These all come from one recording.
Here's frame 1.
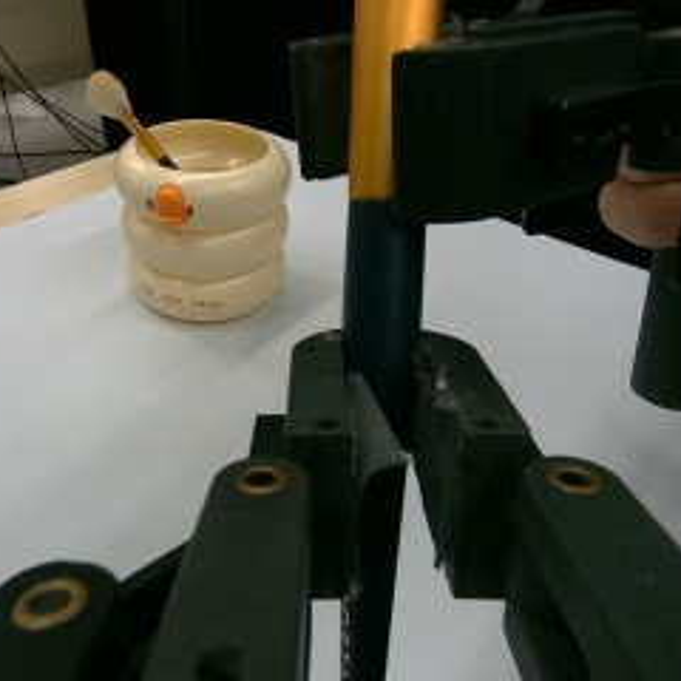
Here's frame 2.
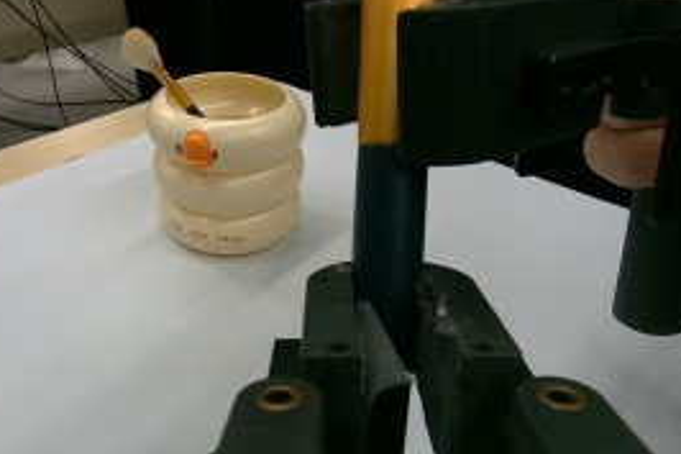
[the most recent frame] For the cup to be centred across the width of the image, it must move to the right.
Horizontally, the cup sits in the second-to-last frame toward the left.
